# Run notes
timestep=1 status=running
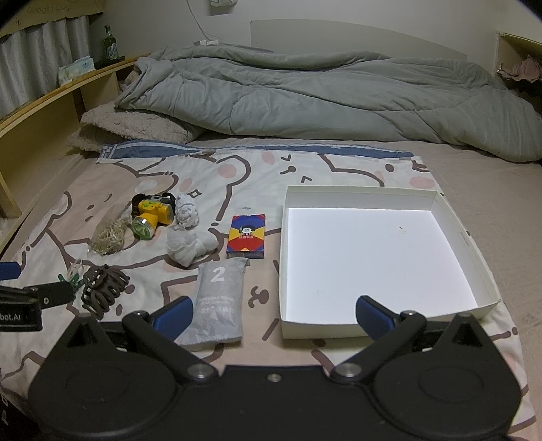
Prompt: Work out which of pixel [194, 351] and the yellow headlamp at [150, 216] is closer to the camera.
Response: Pixel [194, 351]

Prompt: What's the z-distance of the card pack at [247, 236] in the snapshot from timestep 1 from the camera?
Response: About 16.3 inches

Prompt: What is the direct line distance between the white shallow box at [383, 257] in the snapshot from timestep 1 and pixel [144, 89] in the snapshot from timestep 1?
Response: About 31.6 inches

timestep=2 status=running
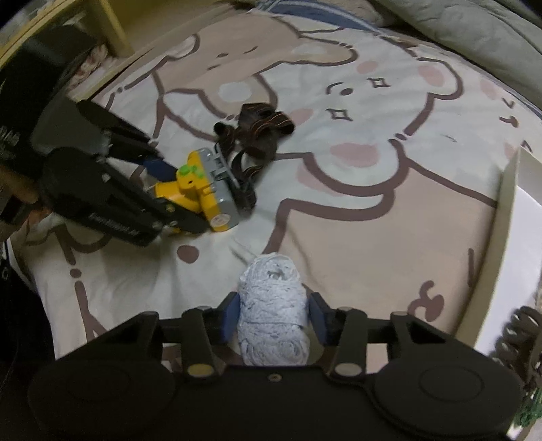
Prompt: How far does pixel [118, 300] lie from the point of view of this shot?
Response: About 7.9 inches

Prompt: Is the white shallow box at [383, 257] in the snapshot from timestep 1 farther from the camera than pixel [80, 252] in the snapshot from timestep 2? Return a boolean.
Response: True

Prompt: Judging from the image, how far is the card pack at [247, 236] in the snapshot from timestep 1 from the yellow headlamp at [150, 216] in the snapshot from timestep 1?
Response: About 7.9 inches

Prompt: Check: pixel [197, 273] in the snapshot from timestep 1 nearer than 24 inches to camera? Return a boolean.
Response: True

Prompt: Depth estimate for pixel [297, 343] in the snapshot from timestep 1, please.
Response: About 11.7 inches

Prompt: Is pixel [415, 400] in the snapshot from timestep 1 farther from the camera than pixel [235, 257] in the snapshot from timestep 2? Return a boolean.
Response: False

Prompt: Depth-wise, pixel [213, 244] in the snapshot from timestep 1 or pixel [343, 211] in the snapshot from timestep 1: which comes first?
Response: Pixel [213, 244] in the snapshot from timestep 1

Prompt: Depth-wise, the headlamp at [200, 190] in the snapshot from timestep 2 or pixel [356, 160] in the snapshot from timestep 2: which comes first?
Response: The headlamp at [200, 190] in the snapshot from timestep 2

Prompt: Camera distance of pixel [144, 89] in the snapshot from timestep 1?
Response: About 24.2 inches

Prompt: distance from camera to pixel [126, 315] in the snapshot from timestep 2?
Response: About 7.6 inches

